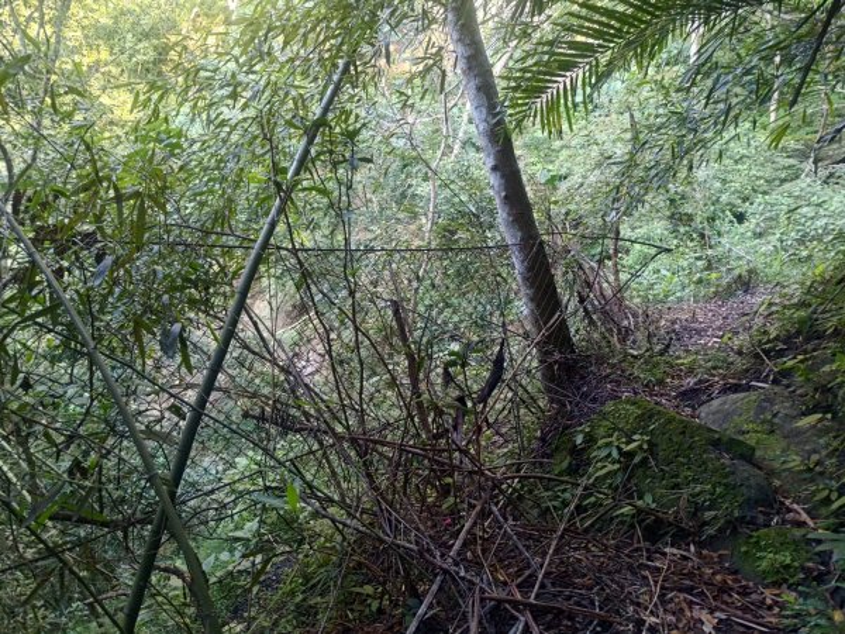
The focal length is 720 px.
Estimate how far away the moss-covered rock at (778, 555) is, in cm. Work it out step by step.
Edges: (734, 554), (812, 554)
True size ≈ 26.4 cm
Size in pixels = 812 − 734 = 78 px
Distance from the camera = focal length × true size ÷ size in pixels = 720 × 26.4 ÷ 78 = 243.7 cm
